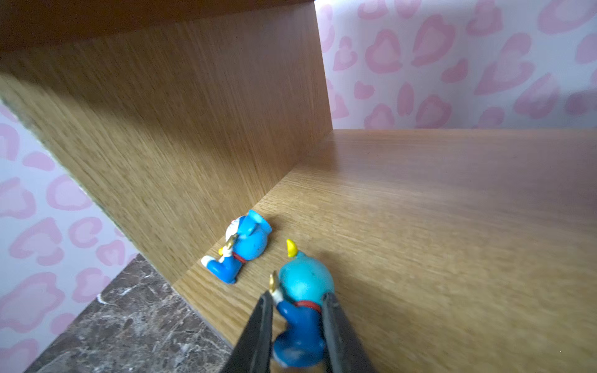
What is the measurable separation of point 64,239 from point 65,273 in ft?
0.207

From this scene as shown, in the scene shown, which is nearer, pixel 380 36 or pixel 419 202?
pixel 419 202

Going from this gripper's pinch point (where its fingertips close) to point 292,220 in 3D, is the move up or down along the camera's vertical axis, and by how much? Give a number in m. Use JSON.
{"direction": "up", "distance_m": 0.025}

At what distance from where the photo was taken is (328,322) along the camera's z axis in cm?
7.9

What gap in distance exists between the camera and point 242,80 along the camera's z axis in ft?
0.575

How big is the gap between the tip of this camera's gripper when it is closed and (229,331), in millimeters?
50

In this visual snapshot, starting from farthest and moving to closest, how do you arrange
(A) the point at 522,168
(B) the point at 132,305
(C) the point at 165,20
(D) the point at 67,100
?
(B) the point at 132,305
(A) the point at 522,168
(C) the point at 165,20
(D) the point at 67,100

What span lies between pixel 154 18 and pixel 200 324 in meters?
0.348

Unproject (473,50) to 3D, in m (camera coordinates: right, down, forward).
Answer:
(0.277, -0.199, 0.325)

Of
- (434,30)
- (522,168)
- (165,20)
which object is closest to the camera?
(165,20)

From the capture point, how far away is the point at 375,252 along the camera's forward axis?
0.132 meters

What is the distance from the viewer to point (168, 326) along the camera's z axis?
1.062ft

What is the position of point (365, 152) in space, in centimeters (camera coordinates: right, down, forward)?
(7.7, -3.6, 23.2)

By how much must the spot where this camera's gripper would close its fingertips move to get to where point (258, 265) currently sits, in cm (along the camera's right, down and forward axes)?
(-2.7, 0.1, 5.2)

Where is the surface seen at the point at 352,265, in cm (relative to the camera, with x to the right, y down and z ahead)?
(3.5, 4.5, 12.8)

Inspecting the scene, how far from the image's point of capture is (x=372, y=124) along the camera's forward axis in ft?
1.399

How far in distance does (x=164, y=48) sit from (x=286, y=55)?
0.120 m

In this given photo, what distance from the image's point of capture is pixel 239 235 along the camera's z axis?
136 mm

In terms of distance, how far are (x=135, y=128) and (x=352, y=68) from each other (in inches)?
14.60

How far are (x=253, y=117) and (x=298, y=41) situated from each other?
0.102m

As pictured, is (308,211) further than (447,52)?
No

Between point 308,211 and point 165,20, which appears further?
point 308,211

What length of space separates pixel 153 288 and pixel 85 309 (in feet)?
0.436

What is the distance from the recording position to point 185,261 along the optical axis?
0.158 metres

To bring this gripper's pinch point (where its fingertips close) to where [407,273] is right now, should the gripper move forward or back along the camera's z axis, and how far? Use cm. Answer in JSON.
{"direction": "forward", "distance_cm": 2.1}

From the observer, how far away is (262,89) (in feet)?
0.637

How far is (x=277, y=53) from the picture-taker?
0.203 meters
